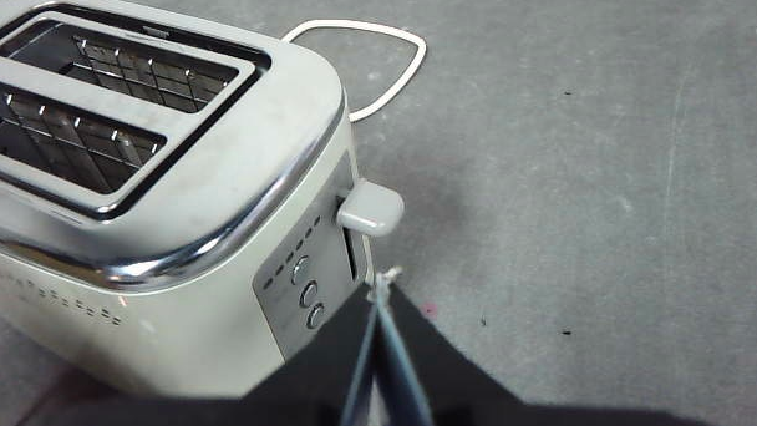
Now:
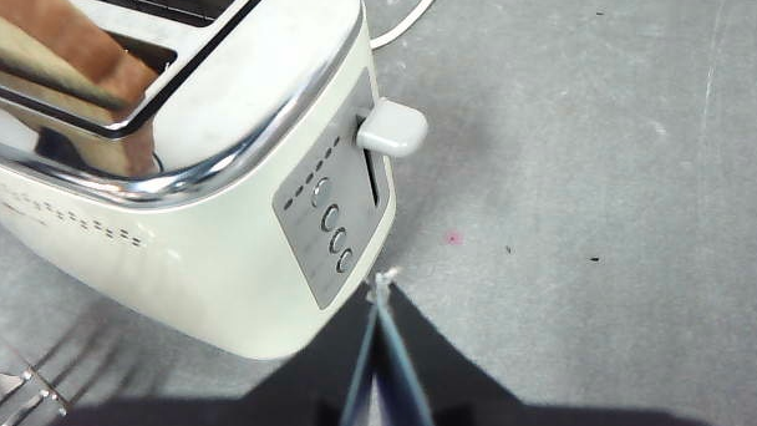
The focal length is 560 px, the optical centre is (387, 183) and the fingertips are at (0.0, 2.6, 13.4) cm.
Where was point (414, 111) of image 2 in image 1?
[391, 191]
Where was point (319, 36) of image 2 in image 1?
[303, 124]
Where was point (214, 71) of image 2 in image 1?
[202, 157]
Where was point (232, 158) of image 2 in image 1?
[215, 242]
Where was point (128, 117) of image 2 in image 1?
[116, 200]
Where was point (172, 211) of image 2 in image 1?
[154, 293]
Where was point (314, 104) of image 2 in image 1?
[296, 187]
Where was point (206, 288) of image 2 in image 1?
[182, 367]
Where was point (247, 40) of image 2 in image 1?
[234, 127]
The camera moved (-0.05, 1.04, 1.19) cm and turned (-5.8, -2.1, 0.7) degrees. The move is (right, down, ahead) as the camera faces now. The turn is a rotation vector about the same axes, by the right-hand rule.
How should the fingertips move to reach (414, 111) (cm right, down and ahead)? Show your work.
In image 1: (391, 191)
Lens distortion: small
With the camera's turn undone = (391, 191) rotated by (5.8, 2.1, -0.7) degrees = (411, 134)
Disparity in y = 134 - 111 = 23 px
Pixels from centre = 134 - 183 = -49 px
Depth = (focal length × move down - pixels from centre × move ahead) / disparity = (560 × 1.04 - (-49) × 1.19) / 23 = (582.4 - (-58.31)) / 23 = 640.71 / 23 = 27.9 cm
Right of the camera = (x - centre x) × depth / focal length = (414 - 387) × 27.9 / 560 = 1.3 cm
Down from the camera = (y - centre y) × depth / focal length = (111 - 183) × 27.9 / 560 = -3.6 cm
Offset = (right, down, depth) - fingertips = (1.3, -3.6, 27.9) - (0.0, 2.6, 13.4) = (1.3, -6.2, 14.5) cm
Between the fingers? no
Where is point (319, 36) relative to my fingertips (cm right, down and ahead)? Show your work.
In image 1: (303, 124)
Lens distortion: small
With the camera's turn undone = (303, 124) rotated by (5.8, 2.1, -0.7) degrees = (322, 67)
Disparity in y = 67 - 36 = 31 px
Pixels from centre = 67 - 183 = -116 px
Depth = (focal length × move down - pixels from centre × move ahead) / disparity = (560 × 1.04 - (-116) × 1.19) / 31 = (582.4 - (-138.04)) / 31 = 720.44 / 31 = 23.2 cm
Right of the camera = (x - centre x) × depth / focal length = (319 - 387) × 23.2 / 560 = -2.8 cm
Down from the camera = (y - centre y) × depth / focal length = (36 - 183) × 23.2 / 560 = -6.1 cm
Offset = (right, down, depth) - fingertips = (-2.8, -6.1, 23.2) - (0.0, 2.6, 13.4) = (-2.8, -8.7, 9.8) cm
Between the fingers? no
